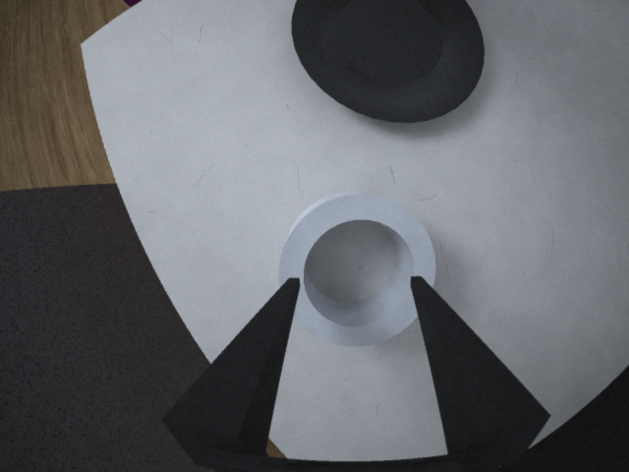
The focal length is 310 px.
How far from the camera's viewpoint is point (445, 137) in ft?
0.765

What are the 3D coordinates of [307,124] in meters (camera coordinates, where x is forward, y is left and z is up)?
(0.230, 0.007, 0.087)

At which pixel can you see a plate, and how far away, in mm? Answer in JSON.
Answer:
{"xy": [391, 54], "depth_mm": 217}

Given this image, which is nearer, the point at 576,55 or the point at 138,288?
the point at 576,55

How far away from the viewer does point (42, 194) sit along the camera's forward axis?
0.459m

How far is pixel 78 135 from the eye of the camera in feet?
3.528

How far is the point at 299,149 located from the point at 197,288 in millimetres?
144

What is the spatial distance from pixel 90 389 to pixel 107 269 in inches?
11.37

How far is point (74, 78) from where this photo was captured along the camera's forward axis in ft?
3.360

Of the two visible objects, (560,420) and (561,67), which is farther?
(560,420)

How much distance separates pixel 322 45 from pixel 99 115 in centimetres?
20.9

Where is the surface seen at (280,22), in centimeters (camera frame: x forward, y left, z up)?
(21.4, 3.3, 17.8)

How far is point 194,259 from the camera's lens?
24.6cm

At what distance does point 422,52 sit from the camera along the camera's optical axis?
21.6cm

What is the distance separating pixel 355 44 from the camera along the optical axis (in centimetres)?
21.5

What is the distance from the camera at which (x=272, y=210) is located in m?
0.241

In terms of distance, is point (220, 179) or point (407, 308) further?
point (220, 179)

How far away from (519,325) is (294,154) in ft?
0.938
